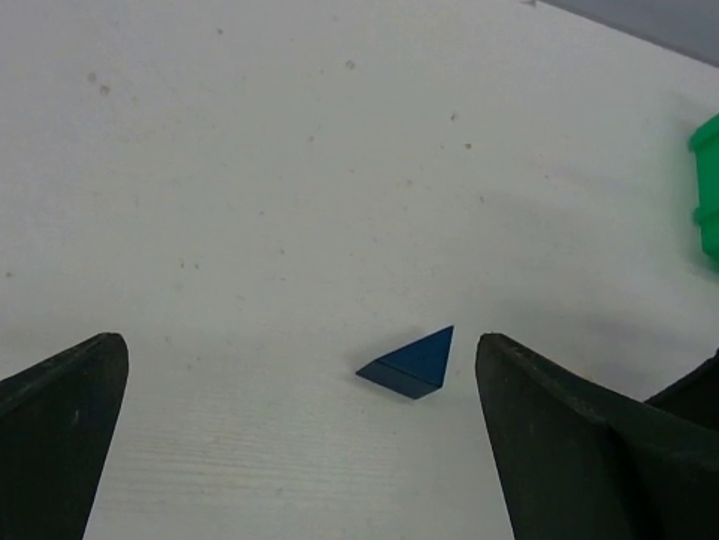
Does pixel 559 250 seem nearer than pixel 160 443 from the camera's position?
No

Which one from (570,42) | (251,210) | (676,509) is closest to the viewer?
(676,509)

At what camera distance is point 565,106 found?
52.2cm

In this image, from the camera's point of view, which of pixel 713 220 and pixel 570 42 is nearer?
pixel 713 220

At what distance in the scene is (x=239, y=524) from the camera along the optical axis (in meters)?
0.278

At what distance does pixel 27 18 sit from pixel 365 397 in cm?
31.0

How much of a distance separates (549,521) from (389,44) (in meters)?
0.426

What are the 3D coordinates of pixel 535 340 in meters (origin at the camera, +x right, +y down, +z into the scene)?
(0.119, 0.048, 0.400)

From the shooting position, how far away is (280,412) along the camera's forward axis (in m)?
0.309

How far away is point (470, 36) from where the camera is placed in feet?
1.682

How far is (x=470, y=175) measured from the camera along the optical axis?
0.441 m

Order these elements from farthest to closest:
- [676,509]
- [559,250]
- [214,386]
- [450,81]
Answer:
[450,81] → [559,250] → [214,386] → [676,509]

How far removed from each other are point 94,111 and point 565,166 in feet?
1.178

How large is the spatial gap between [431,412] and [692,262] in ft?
0.978

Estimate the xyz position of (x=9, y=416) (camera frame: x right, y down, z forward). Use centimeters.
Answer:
(-5.7, 2.4, 9.0)

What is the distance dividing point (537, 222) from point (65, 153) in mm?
328

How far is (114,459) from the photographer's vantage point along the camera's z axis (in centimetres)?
26.8

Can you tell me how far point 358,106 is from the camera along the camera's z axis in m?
0.426

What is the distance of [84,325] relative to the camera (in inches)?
11.35

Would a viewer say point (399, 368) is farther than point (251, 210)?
No

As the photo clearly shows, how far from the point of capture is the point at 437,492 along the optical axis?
325 mm

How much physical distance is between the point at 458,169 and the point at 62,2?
0.292 metres

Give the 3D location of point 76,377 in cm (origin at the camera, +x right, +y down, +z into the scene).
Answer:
(-5.8, 2.2, 11.6)
